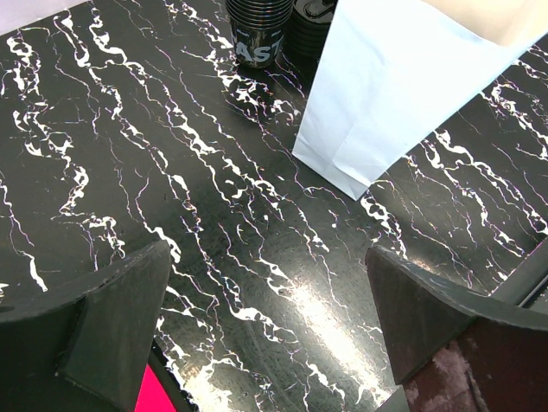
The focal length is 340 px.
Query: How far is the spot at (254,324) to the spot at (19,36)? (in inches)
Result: 20.8 in.
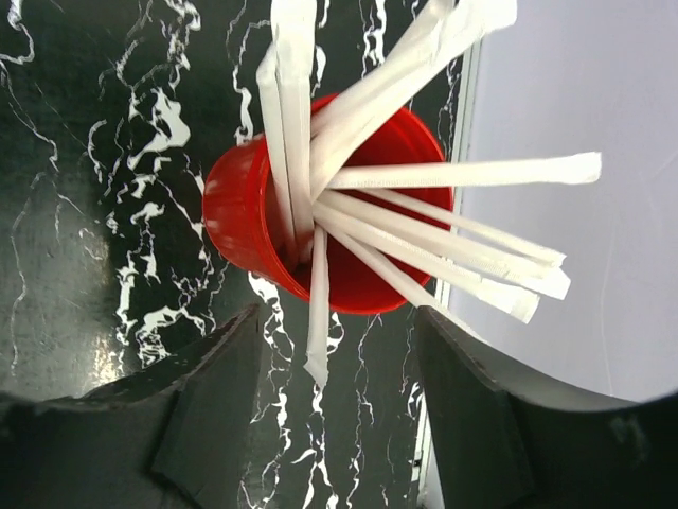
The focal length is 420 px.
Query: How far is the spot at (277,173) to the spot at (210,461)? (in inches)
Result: 4.6 in.
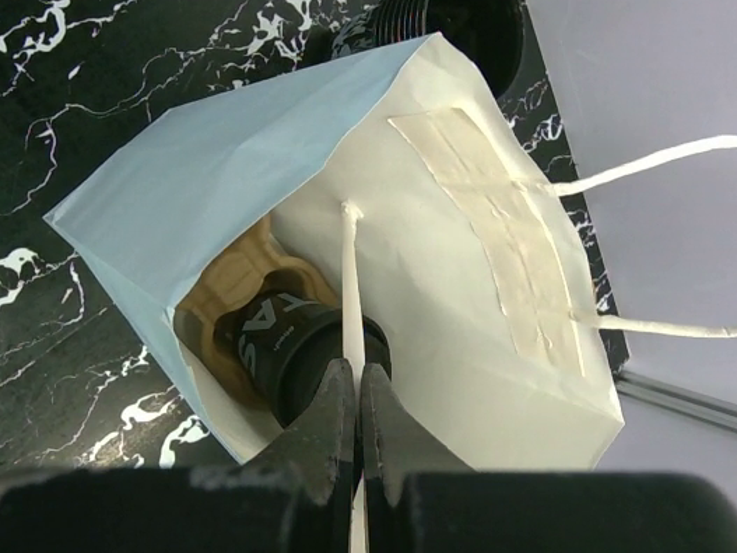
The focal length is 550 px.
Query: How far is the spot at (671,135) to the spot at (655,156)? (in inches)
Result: 16.2 in.
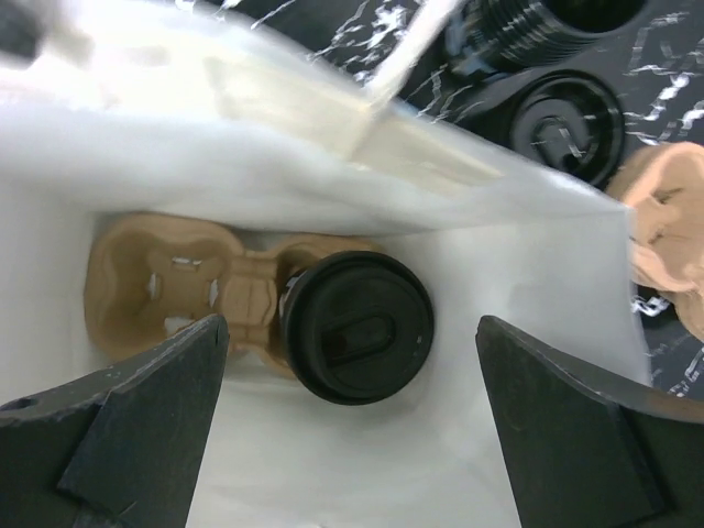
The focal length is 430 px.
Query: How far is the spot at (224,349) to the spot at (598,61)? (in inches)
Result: 16.0 in.
